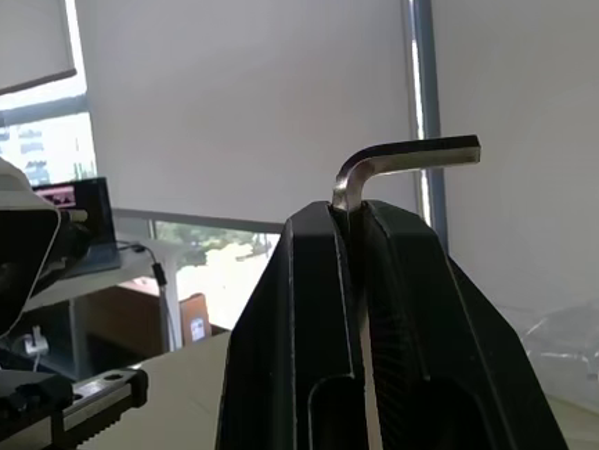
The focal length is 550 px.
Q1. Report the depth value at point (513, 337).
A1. 6.8cm

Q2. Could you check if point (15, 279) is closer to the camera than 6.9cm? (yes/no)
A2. no

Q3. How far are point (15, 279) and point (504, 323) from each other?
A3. 11.2cm

